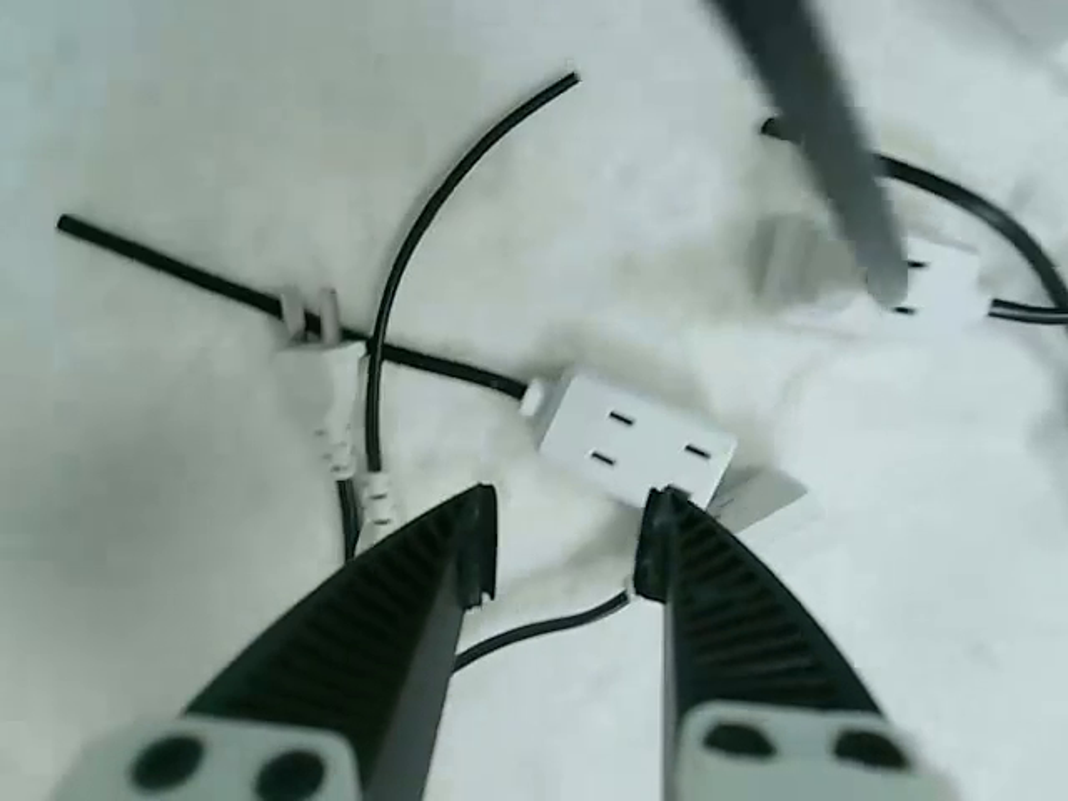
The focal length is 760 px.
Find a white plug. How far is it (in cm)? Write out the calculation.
Location: (628, 443)
Opposite edges: (523, 405), (717, 481)
Size in pixels = sqrt((717 - 523)^2 + (481 - 405)^2) = 208 px
True size: about 5.6 cm
Depth = focal length * true size / size in pixels = 760 * 5.6 / 208 = 20.5 cm
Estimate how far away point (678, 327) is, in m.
0.213
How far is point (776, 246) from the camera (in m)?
0.206
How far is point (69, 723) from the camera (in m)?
0.236
